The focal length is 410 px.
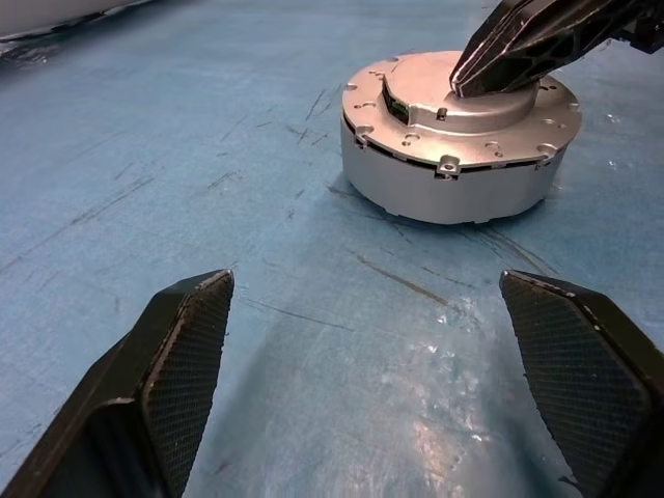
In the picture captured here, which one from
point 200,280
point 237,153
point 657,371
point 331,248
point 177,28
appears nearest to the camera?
point 657,371

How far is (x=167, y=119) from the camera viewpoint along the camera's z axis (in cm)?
27.4

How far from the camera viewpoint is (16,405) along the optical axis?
0.424 feet

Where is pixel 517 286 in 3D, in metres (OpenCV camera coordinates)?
(0.043, 0.008, 0.095)

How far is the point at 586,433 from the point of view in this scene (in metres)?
0.072

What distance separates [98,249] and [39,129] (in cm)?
16.9

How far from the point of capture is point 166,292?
3.13 inches

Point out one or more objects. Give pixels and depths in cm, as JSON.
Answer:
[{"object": "motor housing", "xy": [458, 183], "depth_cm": 14.5}]

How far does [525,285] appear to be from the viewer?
3.54 inches

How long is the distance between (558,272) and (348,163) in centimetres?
9.1

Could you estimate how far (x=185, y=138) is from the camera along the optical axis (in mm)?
251

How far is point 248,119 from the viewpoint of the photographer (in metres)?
0.262

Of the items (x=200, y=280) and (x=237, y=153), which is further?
(x=237, y=153)

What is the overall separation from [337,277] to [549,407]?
85 millimetres

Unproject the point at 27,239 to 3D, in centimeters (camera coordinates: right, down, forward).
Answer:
(-14.6, -0.6, 19.3)

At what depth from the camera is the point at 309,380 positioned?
125mm

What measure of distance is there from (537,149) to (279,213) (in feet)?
0.354

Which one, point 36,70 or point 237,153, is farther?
point 36,70
